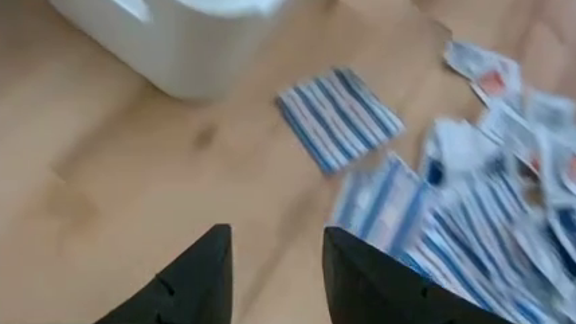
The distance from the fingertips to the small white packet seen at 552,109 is 12 in.
